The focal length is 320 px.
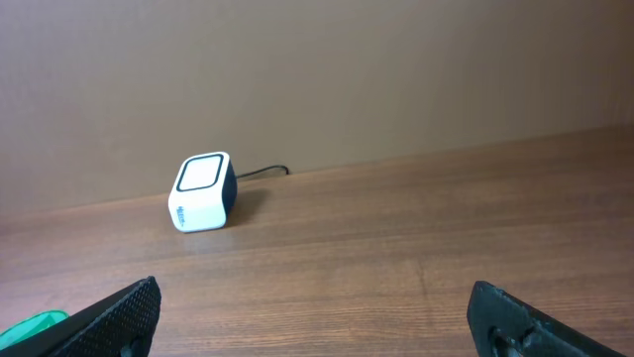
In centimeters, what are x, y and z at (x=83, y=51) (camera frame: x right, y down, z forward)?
(-40.8, -22.3, 56.4)

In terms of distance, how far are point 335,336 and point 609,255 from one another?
28.0cm

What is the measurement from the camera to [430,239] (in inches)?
15.20

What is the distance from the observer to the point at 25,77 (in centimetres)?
59.2

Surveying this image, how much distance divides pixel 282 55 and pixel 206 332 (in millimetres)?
430

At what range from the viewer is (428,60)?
0.53 meters

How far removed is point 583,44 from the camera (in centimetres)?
50.5

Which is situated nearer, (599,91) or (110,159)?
(599,91)

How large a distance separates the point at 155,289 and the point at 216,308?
0.955 feet

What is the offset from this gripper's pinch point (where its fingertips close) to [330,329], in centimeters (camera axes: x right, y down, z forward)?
(1.5, 10.8, 20.6)

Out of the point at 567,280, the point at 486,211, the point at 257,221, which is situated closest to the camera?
the point at 567,280

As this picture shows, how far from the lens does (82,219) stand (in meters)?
0.64

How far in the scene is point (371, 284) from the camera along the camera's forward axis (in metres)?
0.34

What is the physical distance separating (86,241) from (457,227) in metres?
0.60

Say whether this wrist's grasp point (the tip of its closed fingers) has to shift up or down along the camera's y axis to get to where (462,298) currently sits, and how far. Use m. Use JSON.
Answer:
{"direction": "down", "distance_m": 0.080}

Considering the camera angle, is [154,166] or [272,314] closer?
[272,314]

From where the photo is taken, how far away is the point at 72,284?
0.45 metres

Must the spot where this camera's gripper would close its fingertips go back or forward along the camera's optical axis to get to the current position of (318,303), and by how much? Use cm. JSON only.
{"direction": "forward", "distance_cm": 23.6}

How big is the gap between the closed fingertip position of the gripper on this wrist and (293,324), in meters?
0.25

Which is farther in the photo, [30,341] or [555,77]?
[555,77]

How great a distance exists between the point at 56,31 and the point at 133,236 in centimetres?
37.9

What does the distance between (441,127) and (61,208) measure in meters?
0.83

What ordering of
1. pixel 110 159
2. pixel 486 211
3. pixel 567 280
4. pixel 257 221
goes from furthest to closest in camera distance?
1. pixel 110 159
2. pixel 257 221
3. pixel 486 211
4. pixel 567 280

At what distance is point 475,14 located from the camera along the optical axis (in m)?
0.50

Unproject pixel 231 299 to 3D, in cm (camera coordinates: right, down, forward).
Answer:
(-9.3, 13.8, 36.0)

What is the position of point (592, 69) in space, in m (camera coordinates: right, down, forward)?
(0.456, -0.175, 0.521)

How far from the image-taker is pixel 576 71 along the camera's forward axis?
52.4cm
